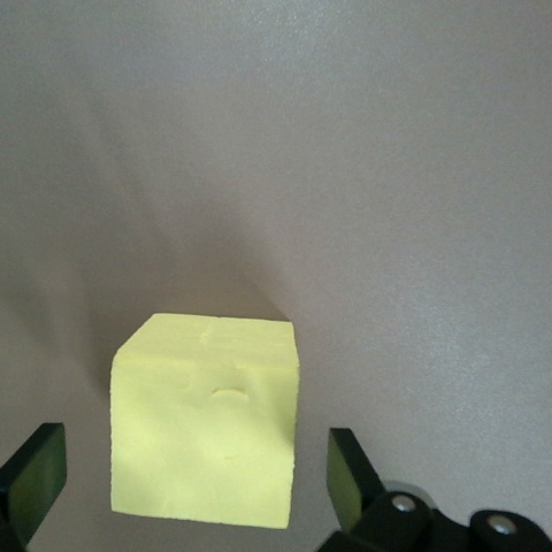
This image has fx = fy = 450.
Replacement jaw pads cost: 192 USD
I'm wondering whether the yellow block at 205,419 is less wide than 31 millimetres. No.
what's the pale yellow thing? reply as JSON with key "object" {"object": "block"}
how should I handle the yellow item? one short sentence Squeeze it gently from its left and right sides, since it may be soft.
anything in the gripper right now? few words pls Nothing, jaws are open
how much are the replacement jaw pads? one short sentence The replacement jaw pads cost 192 USD.
